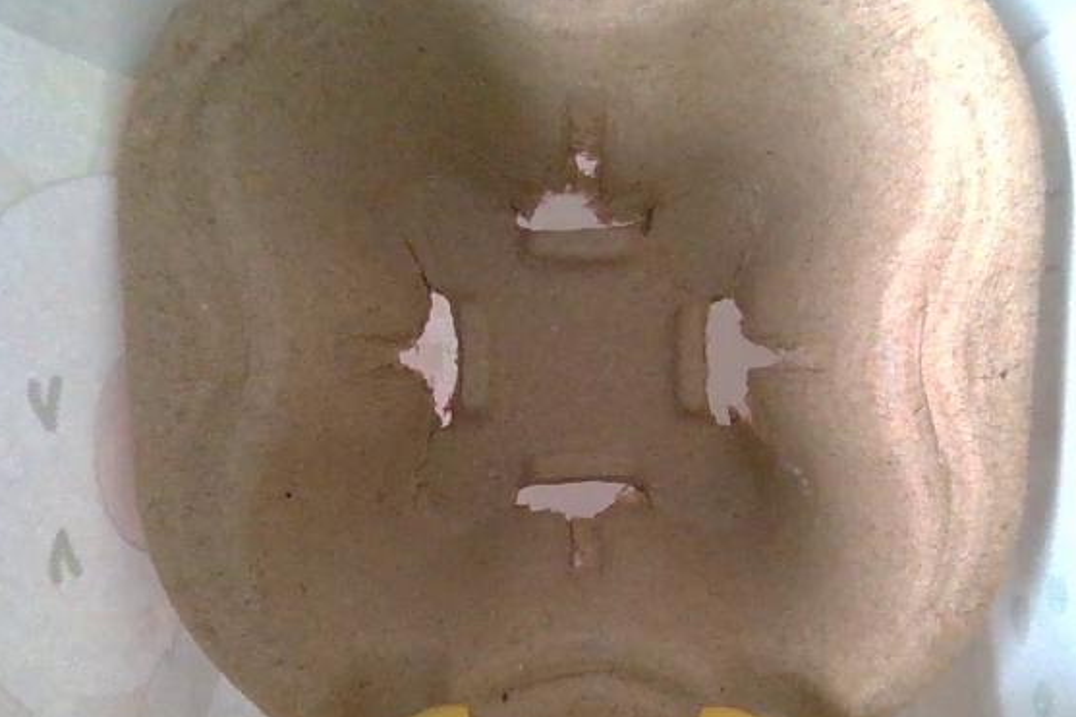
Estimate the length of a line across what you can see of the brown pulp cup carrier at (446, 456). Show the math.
Physical size ≈ 10.1 cm
Opposite edges: (132, 456), (1026, 456)
Size in the image = 1026 - 132 = 894 px
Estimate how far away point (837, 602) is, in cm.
9.8
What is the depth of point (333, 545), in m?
0.100
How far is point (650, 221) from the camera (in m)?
0.110
